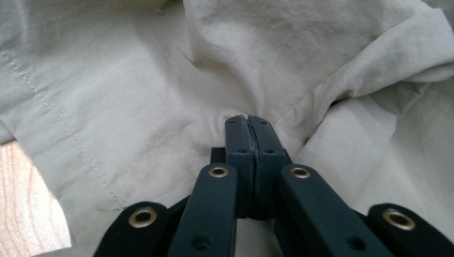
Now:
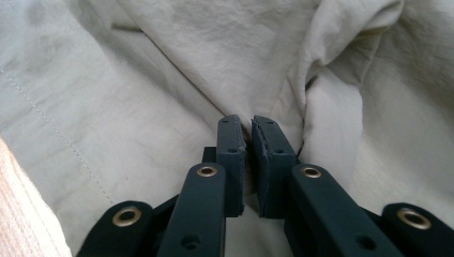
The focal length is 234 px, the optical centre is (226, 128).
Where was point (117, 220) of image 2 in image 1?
on the gripper
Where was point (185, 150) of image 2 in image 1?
hidden
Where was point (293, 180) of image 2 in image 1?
on the gripper
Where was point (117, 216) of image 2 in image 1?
on the gripper
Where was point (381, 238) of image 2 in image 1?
on the gripper
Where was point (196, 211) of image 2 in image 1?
on the gripper
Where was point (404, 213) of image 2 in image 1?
on the gripper
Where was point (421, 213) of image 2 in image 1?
on the gripper
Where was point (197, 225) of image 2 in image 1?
on the gripper
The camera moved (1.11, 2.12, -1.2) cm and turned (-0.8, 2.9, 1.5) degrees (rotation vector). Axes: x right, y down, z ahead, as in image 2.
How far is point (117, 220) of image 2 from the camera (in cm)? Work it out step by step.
Match in image 1: it moves with the camera, so can't triangulate
Estimated depth: about 5.9 cm
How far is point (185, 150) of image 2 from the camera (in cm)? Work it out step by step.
Match in image 1: hidden, so can't triangulate
Estimated depth: about 14.3 cm
